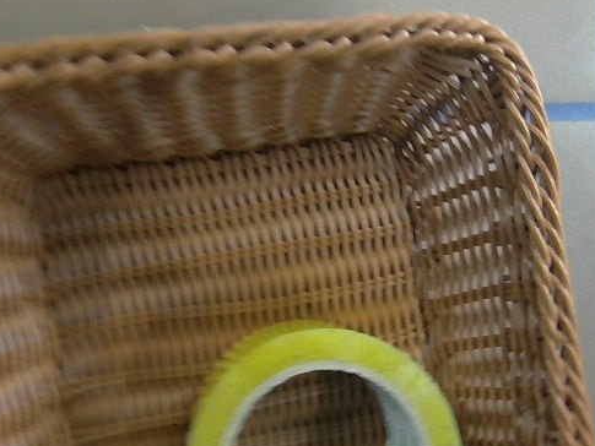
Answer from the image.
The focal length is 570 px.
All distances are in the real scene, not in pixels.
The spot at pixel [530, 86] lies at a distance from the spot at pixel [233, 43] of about 11.8 centimeters.
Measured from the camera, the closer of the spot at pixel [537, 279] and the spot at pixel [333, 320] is the spot at pixel [537, 279].
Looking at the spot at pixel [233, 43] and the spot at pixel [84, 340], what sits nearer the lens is the spot at pixel [233, 43].
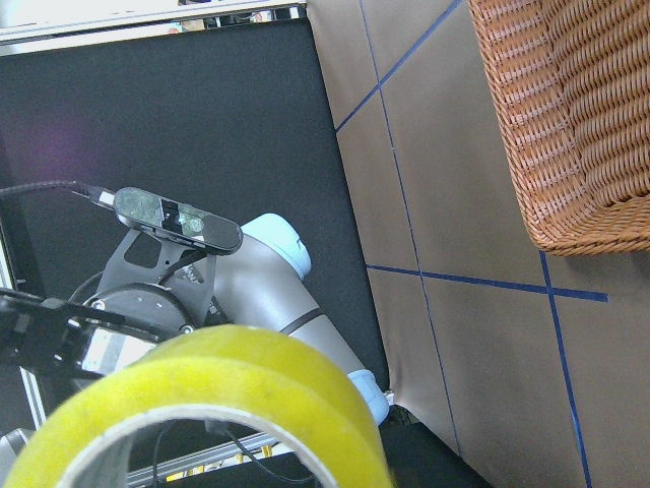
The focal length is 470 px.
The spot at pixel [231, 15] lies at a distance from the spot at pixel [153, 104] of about 32.8 centimeters.
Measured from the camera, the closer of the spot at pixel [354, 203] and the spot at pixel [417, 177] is the spot at pixel [417, 177].
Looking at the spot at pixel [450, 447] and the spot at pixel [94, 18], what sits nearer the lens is the spot at pixel [450, 447].
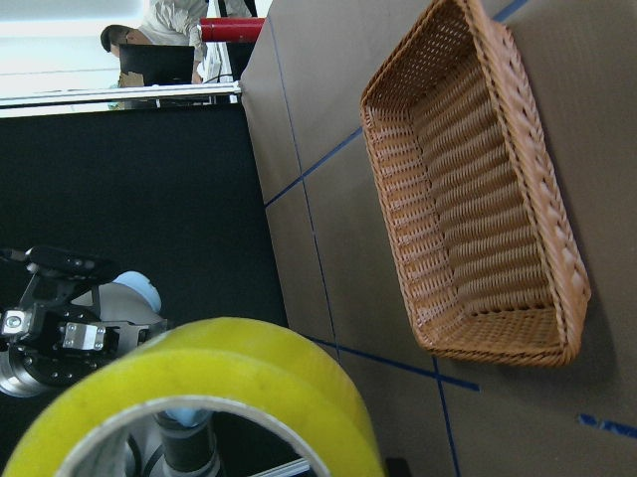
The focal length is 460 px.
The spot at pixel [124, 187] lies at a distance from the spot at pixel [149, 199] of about 7.7 centimeters.
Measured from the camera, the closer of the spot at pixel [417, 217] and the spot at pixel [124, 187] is the spot at pixel [417, 217].
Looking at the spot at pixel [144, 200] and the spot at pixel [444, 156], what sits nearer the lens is the spot at pixel [444, 156].
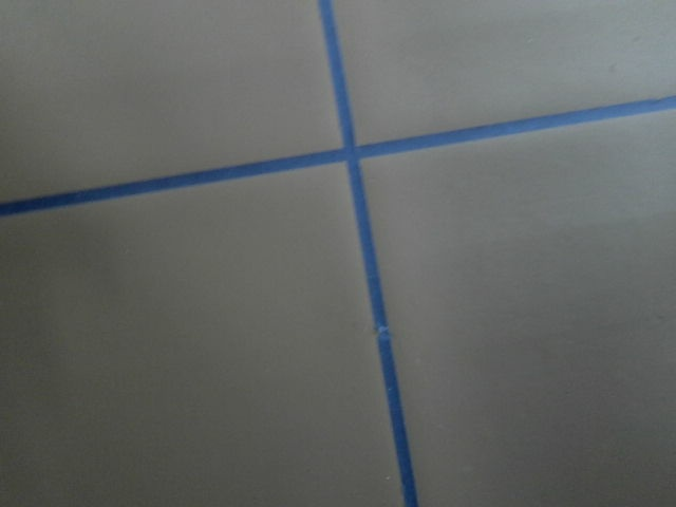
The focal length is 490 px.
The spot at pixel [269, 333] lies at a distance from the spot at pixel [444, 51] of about 24.5 centimeters.
